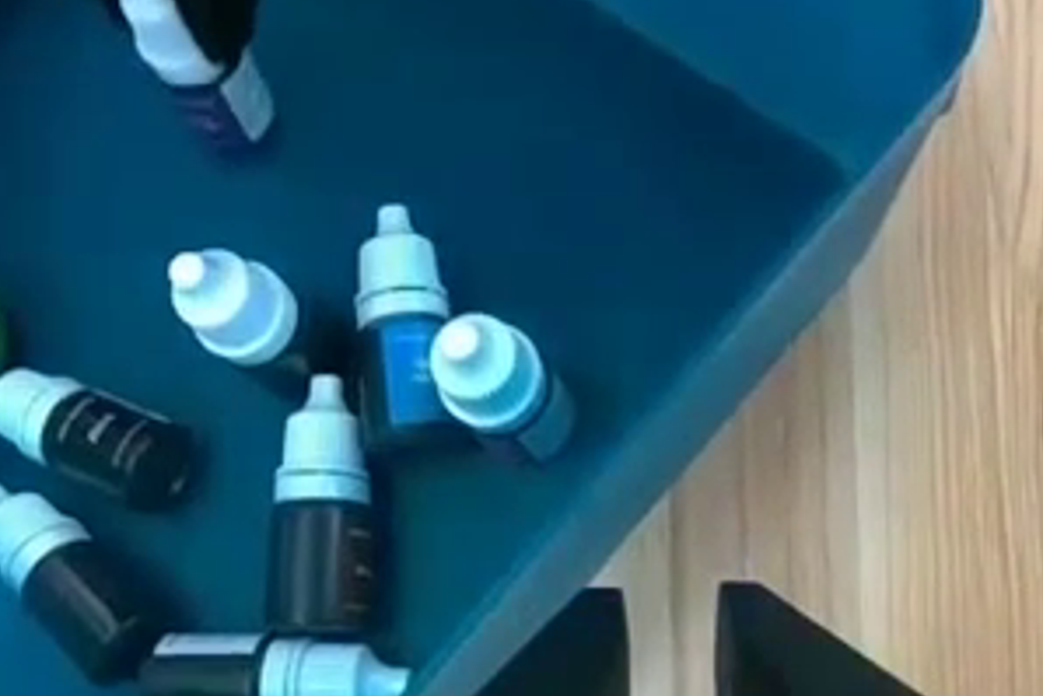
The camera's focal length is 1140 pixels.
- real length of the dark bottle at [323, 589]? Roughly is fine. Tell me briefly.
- Around 5 centimeters long.
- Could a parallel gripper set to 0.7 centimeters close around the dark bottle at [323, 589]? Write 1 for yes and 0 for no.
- 0
